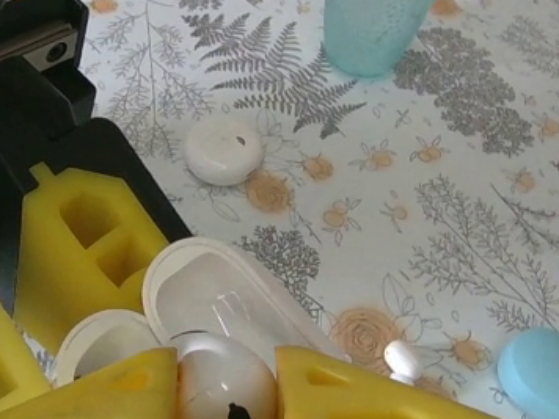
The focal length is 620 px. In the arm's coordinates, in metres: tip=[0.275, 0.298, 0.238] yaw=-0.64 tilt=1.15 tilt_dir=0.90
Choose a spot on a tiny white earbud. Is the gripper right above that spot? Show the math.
Tiny white earbud: at (399, 357)
Spot straight below the gripper: (225, 378)
Error right in the image ≈ 0.104 m
Error up in the image ≈ 0.086 m
Image right, in the arm's axes = (cos(yaw), sin(yaw)) = (cos(-0.64), sin(-0.64)) = (0.802, -0.597)
Image up, in the arm's axes = (-sin(yaw), cos(yaw)) = (0.597, 0.802)
Move = error right × image right + error up × image up = 0.104 × (0.802, -0.597) + 0.086 × (0.597, 0.802) = (0.135, 0.007) m
Target = tip + move = (0.275, 0.298) + (0.135, 0.007) = (0.410, 0.305) m
Length of the move = √(0.135² + 0.007²) = 0.135 m
Lined up (within 0.02 m)? 0.135 ≥ 0.02, so no
